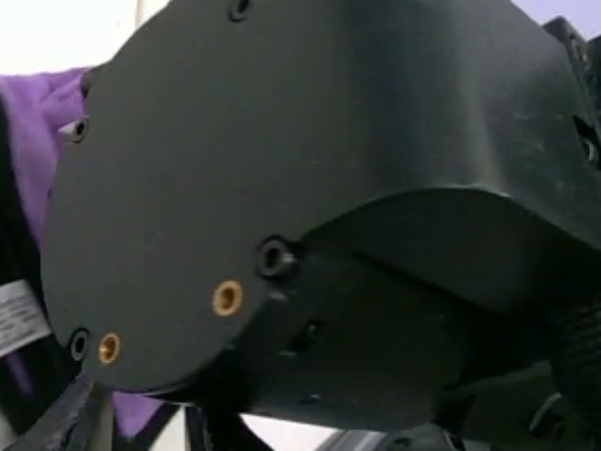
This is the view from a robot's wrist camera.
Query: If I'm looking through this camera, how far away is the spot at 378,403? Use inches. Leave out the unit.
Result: 4.4
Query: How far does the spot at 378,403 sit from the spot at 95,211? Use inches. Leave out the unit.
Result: 2.0
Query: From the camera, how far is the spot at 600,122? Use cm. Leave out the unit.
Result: 11.2
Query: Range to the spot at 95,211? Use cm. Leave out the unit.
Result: 11.2
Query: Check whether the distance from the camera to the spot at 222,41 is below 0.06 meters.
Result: No
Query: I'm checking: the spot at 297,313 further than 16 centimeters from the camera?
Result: No
